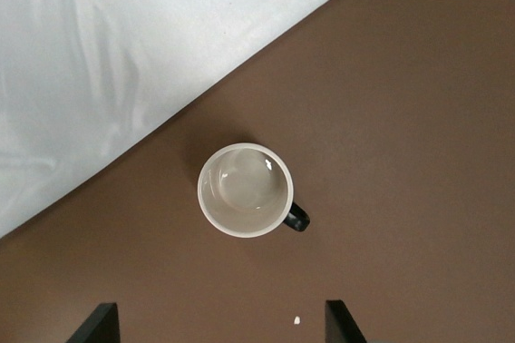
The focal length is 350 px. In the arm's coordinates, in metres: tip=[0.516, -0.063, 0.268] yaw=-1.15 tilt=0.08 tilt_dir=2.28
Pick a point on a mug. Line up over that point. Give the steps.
Mug: at (245, 181)
Going straight down, the gripper lands at: (252, 196)
Gap right in the picture ≈ -0.009 m
Gap up in the picture ≈ 0.017 m
Picture right, in the arm's axes = (cos(yaw), sin(yaw)) = (cos(-1.15), sin(-1.15)) = (0.408, -0.913)
Picture up, in the arm's axes = (-sin(yaw), cos(yaw)) = (0.913, 0.408)
Move = gap right × picture right + gap up × picture up = -0.009 × (0.408, -0.913) + 0.017 × (0.913, 0.408) = (0.012, 0.015) m
Goal = tip + move = (0.516, -0.063) + (0.012, 0.015) = (0.528, -0.048) m
Length of the move = √(0.012² + 0.015²) = 0.019 m
Lined up before the move (within 0.02 m)? 0.019 < 0.02, so yes
